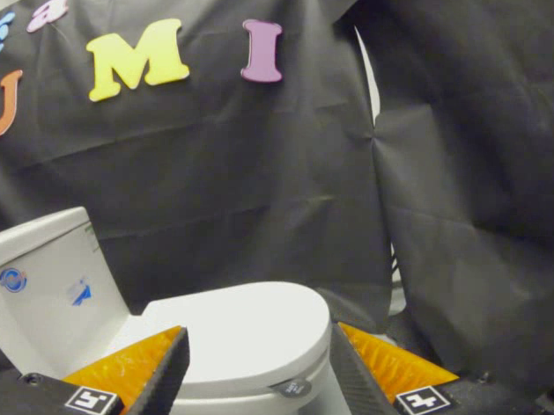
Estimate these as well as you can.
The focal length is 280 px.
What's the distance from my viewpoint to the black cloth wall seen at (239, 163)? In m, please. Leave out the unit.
1.004
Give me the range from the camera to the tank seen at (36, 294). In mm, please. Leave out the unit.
296
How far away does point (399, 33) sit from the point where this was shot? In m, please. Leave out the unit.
0.576
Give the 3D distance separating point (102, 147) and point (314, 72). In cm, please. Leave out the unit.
81.4
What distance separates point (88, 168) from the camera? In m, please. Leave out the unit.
0.849
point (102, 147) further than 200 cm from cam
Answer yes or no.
no
